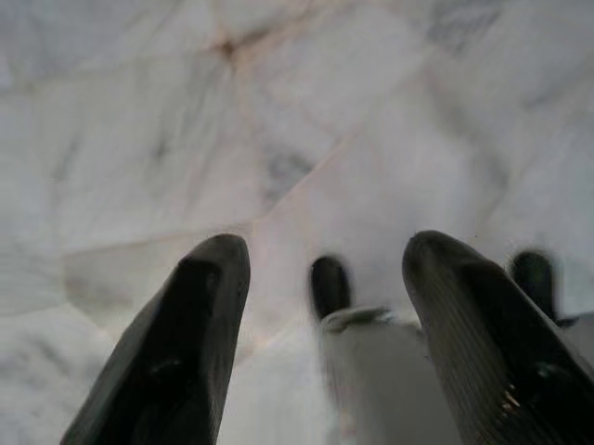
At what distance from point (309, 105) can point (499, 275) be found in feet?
2.10

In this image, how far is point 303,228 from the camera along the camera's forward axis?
2.187 ft

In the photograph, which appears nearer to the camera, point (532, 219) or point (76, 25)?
point (532, 219)

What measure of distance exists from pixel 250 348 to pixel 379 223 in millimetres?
316

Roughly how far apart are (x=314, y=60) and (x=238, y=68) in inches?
5.43

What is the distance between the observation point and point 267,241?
2.194 feet

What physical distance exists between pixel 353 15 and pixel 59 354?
2.701 ft

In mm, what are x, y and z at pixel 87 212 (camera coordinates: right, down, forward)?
(-397, -18, 696)

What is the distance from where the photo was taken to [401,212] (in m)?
0.66

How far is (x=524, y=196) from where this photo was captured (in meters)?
0.66

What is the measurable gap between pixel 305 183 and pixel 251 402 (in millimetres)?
399

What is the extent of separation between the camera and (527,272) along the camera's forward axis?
2.091 feet

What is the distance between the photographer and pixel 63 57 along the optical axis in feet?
2.62

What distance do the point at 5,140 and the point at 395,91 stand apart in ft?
2.54

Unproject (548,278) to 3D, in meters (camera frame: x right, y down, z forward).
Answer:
(0.420, 0.096, 0.637)

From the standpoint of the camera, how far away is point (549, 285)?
0.63m

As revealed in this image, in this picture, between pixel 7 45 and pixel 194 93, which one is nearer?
pixel 194 93

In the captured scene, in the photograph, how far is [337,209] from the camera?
2.184ft

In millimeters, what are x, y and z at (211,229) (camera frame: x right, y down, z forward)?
(-161, 13, 676)

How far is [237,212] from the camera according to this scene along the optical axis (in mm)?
674

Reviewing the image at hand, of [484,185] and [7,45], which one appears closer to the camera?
[484,185]
